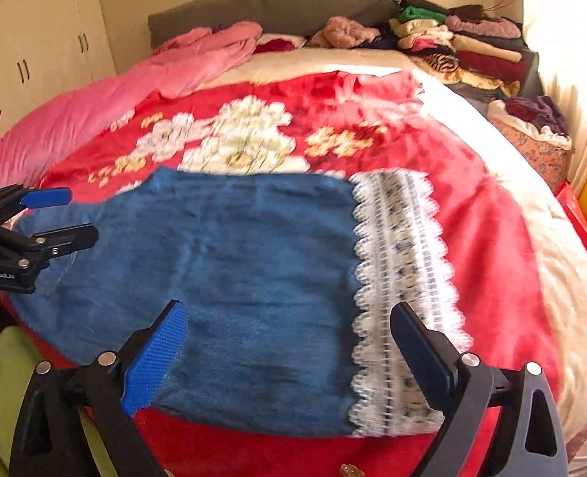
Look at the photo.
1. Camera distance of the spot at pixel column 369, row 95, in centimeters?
approx. 44.7 centimeters
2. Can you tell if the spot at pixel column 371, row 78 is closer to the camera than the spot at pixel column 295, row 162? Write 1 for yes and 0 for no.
0
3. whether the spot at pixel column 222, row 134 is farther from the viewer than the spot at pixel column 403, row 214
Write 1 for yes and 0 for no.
1
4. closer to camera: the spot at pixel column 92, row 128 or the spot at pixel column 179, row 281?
the spot at pixel column 179, row 281
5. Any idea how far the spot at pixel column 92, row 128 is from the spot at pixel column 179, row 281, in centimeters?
approx. 66.5 centimeters
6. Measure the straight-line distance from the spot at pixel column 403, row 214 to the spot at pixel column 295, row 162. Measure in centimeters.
approx. 15.7 centimeters
